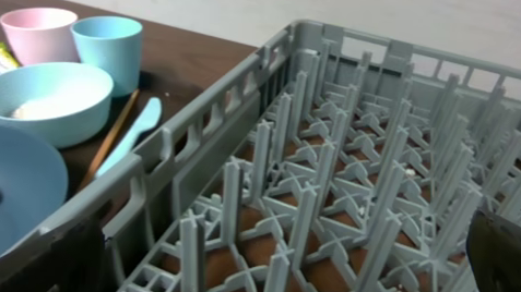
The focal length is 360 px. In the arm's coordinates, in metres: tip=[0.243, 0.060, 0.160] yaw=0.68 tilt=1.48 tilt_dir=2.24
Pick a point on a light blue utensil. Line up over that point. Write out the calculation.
Light blue utensil: pixel (149, 119)
Going straight down, the gripper lands: below the picture
Offset right in the picture ≈ -0.145 m
Offset up in the picture ≈ 0.280 m
Picture right, in the arm's axes = (cos(yaw), sin(yaw)) = (cos(0.68), sin(0.68)) = (0.778, 0.629)
Picture up, in the arm's axes = (-sin(yaw), cos(yaw)) = (-0.629, 0.778)
Move = offset right × picture right + offset up × picture up = -0.145 × (0.778, 0.629) + 0.280 × (-0.629, 0.778) = (-0.289, 0.127) m
Target = tip + move = (0.243, 0.060) + (-0.289, 0.127) = (-0.046, 0.187) m
Length of the move = √((-0.289)² + 0.127²) = 0.316 m
Lined up before moving (within 0.02 m)? 0.316 ≥ 0.02, so no
